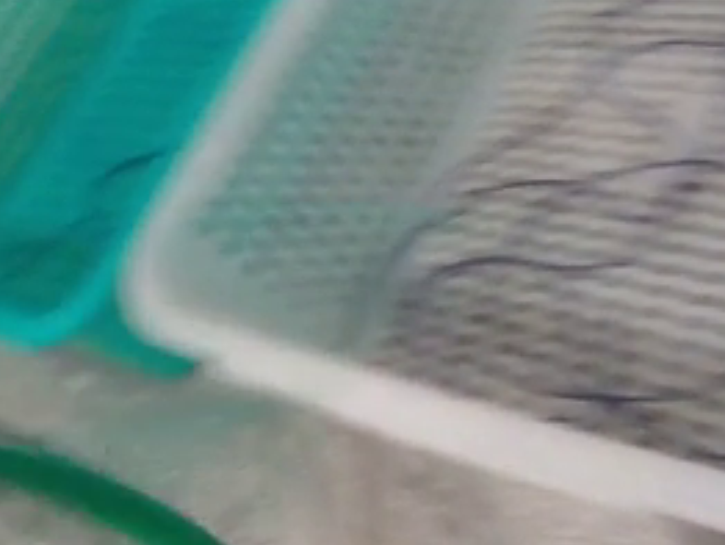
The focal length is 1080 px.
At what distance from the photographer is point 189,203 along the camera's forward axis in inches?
15.67

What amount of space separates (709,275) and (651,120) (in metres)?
0.08

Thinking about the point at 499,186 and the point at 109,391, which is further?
the point at 109,391

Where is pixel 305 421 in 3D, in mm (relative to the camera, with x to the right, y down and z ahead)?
(-25, 61, 451)

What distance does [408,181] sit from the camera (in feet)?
1.55

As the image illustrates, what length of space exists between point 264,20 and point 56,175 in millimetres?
231

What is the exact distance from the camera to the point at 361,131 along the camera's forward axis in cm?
45.3

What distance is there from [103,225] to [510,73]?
227mm

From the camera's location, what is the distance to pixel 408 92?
47.0 cm

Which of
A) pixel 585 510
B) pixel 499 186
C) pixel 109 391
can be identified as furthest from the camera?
pixel 109 391

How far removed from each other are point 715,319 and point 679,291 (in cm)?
1.8

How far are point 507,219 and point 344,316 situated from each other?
0.259ft

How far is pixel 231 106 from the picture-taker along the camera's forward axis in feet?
1.36

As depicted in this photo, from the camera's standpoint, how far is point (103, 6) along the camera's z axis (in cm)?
65.9

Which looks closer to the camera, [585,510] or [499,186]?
[585,510]

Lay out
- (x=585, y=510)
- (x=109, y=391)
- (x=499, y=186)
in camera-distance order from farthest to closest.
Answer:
(x=109, y=391), (x=499, y=186), (x=585, y=510)

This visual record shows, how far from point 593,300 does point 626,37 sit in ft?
0.44

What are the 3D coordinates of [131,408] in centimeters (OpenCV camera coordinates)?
(-10.8, 6.3, 49.6)

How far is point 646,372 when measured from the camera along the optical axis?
1.296 ft

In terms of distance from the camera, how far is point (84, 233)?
574mm

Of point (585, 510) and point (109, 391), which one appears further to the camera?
point (109, 391)

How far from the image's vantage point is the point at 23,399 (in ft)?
1.73

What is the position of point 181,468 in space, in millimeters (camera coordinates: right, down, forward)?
(-79, 84, 464)
